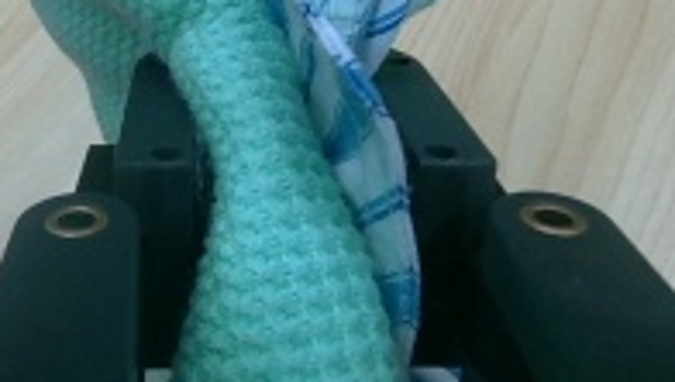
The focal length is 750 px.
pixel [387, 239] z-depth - 8.3 centimeters.
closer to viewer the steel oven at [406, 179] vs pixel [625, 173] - No steel oven visible.
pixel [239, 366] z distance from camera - 7.6 centimeters.
